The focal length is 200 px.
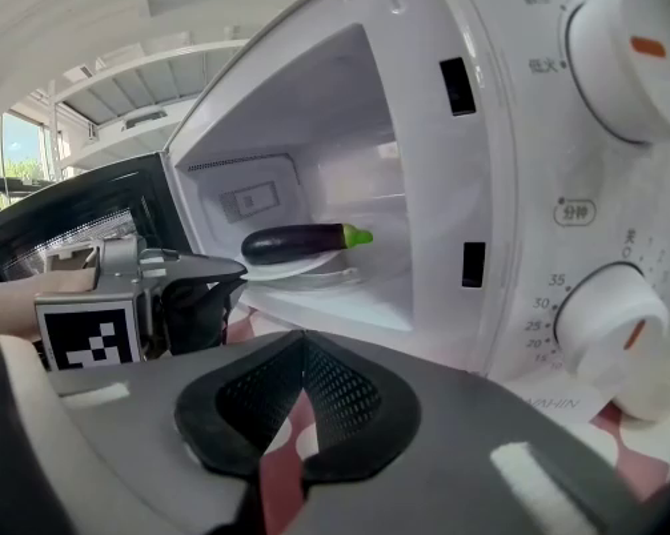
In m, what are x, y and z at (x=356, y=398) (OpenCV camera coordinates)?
(0.010, 0.053, 0.078)

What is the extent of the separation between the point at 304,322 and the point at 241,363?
11.8cm

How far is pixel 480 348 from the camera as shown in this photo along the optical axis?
0.338ft

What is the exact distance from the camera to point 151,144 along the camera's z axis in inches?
31.24

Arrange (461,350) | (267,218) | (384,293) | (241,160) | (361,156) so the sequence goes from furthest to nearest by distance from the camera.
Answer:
(267,218) > (361,156) > (241,160) > (384,293) > (461,350)

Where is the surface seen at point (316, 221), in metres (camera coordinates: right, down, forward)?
(-0.041, -0.103, 0.443)

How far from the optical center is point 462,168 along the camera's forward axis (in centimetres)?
7.1

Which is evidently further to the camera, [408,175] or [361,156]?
[361,156]

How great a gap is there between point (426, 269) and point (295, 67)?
13.5cm

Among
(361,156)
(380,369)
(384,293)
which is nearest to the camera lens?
(380,369)

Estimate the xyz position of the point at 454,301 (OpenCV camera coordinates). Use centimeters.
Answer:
(6.4, 1.9, 10.3)

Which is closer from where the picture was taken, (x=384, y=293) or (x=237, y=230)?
(x=384, y=293)

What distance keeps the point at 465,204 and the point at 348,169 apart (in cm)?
33.1

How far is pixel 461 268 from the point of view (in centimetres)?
9.3

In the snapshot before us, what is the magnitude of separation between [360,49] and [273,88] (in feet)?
0.20

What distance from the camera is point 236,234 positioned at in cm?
31.4

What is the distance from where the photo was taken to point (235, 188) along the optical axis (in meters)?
0.31

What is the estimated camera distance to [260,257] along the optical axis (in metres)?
0.23

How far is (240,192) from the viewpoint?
0.32m

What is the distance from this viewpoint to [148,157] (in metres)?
0.17

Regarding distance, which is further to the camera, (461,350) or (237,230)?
(237,230)

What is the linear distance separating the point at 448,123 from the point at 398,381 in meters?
0.10

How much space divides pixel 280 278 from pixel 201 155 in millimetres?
189
